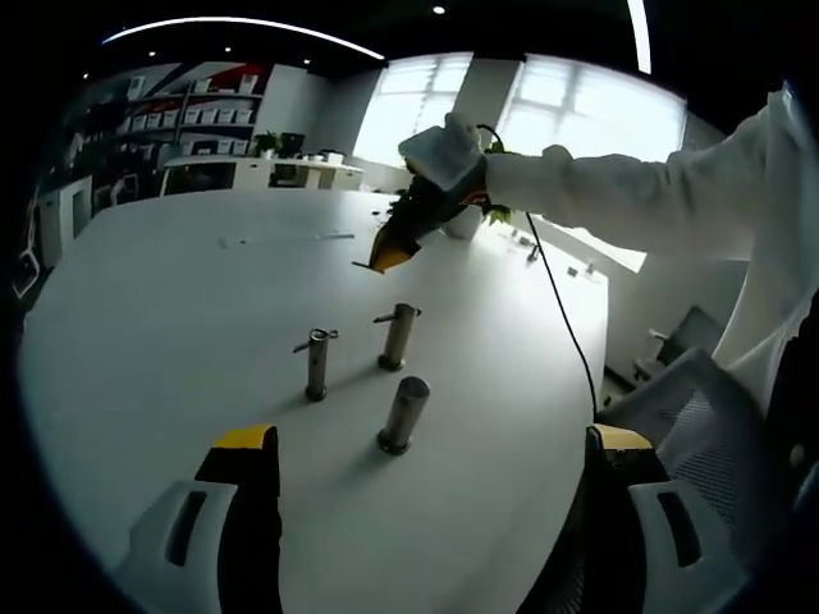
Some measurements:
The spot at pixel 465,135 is 224 mm above the work surface.
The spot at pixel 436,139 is 213 mm above the work surface.
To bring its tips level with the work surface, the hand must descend 78 mm.
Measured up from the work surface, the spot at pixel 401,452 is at 0 mm.
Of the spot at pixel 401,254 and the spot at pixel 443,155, the spot at pixel 443,155 is higher.
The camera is 180 mm above the work surface.
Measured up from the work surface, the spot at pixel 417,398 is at 63 mm.
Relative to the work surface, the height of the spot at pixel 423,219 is 129 mm.
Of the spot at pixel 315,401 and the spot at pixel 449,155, the spot at pixel 315,401 is lower.
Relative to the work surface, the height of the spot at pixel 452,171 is 188 mm.
